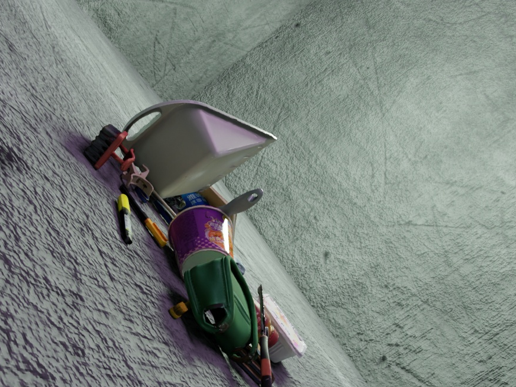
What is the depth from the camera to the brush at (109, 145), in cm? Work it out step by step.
Edges: (83, 153), (134, 153)
Real span across the view ~ 8.4 cm
Apparent span = 134 - 83 = 51 px
Focal length ~ 540 px
Distance = focal length * real span / apparent span = 540 * 8.4 / 51 = 88.9 cm
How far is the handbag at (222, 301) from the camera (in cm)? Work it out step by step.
Edges: (211, 260), (246, 360)
Real span across the view ~ 14.4 cm
Apparent span = sqrt((246 - 211)**2 + (360 - 260)**2) = 106 px
Distance = focal length * real span / apparent span = 540 * 14.4 / 106 = 73.4 cm
